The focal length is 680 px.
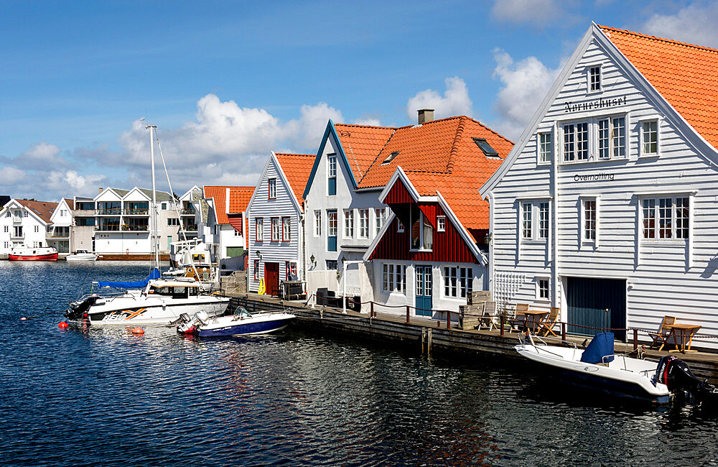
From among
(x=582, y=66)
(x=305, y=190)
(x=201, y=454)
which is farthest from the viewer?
(x=305, y=190)

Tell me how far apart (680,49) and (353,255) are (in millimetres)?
23498

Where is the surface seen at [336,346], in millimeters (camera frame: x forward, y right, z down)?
(37312, -1239, 6193)

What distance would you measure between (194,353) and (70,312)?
18.2 metres

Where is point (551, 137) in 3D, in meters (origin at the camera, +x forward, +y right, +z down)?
(31.91, 8.99, -4.49)

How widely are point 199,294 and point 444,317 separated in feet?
69.3

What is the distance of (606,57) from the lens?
2964 cm

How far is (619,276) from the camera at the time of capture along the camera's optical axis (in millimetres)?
29312

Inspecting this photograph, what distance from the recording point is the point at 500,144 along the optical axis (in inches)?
1790

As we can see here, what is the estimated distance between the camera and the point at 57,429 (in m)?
23.7

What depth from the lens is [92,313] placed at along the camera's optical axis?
47.1 meters

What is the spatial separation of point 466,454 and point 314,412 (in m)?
6.70

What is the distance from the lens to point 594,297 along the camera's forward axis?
1204 inches

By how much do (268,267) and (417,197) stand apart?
22.1 metres

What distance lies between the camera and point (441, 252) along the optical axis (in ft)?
122

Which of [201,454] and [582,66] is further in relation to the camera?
[582,66]

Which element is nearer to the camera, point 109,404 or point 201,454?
point 201,454

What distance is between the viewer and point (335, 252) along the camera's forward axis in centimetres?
4812

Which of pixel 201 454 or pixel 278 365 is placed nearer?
pixel 201 454

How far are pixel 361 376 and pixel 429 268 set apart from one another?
9854 millimetres

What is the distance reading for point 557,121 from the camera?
103 feet

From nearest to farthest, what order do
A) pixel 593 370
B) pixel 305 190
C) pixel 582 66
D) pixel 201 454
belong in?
pixel 201 454 < pixel 593 370 < pixel 582 66 < pixel 305 190

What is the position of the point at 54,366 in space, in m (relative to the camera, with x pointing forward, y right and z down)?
(34.22, -15.31, 6.65)
